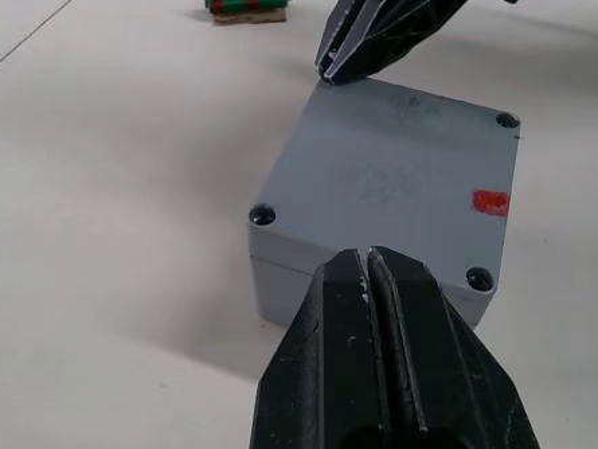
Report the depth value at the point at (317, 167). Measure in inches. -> Looking through the camera, the point at (317, 167) is about 6.5 inches away.
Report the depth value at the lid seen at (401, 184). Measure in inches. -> Looking through the camera, the lid seen at (401, 184) is about 6.3 inches away.
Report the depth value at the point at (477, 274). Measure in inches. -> Looking through the camera, the point at (477, 274) is about 5.6 inches away.
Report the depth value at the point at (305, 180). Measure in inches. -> Looking through the camera, the point at (305, 180) is about 6.3 inches away.
